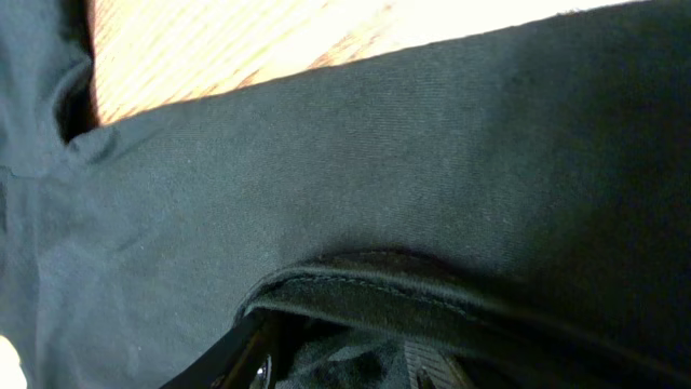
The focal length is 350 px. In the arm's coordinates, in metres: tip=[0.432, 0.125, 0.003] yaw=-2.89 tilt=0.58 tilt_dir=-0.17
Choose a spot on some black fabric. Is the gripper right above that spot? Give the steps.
Black fabric: pixel (481, 151)
Going straight down, the gripper lands at: (341, 321)
Offset right in the image: about 0.029 m
Offset up in the image: about 0.046 m
Image right, in the arm's axes = (cos(yaw), sin(yaw)) = (cos(-2.89), sin(-2.89)) = (-0.969, -0.249)
Image up, in the arm's axes = (-sin(yaw), cos(yaw)) = (0.249, -0.969)
Move = offset right * image right + offset up * image up = 0.029 * (-0.969, -0.249) + 0.046 * (0.249, -0.969) = (-0.017, -0.052) m
Goal = tip + move = (0.432, 0.125) + (-0.017, -0.052) = (0.415, 0.073) m
Length of the move = sqrt((-0.017)^2 + (-0.052)^2) = 0.055 m
Lined up (within 0.02 m)? 0.055 >= 0.02, so no
